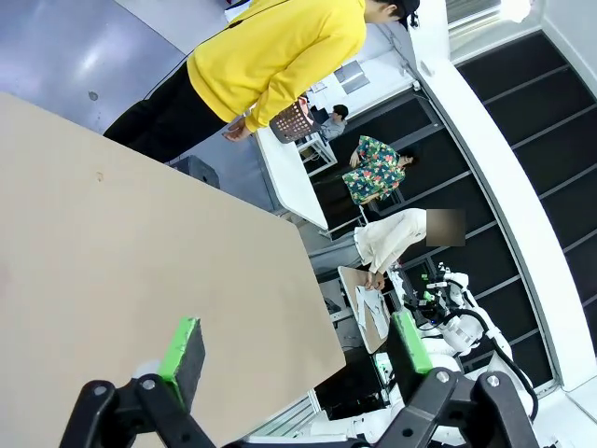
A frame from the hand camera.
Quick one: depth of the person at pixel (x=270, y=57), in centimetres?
Approximately 104.4 cm
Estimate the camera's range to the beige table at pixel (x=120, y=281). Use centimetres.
Approximately 48.1 cm
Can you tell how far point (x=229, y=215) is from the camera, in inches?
Approximately 35.8 in
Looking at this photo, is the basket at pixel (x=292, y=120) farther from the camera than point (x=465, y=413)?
Yes
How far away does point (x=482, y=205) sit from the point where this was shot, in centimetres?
Approximately 443.5 cm
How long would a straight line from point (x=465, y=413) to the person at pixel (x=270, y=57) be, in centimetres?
Approximately 115.8 cm
